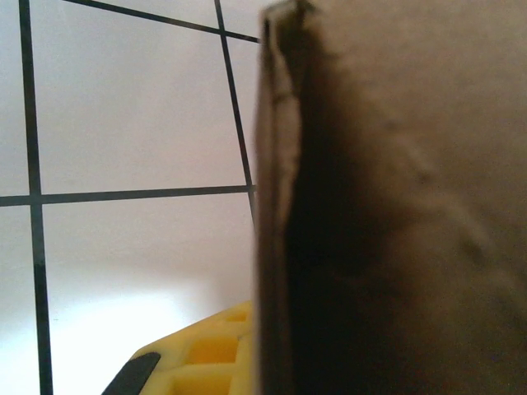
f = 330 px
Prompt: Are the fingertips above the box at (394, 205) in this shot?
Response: no

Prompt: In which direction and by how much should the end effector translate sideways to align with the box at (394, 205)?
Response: right: 7.0 centimetres

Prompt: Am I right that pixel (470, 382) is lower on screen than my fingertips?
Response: yes

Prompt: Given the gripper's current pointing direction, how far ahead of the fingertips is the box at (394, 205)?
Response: 8.7 centimetres

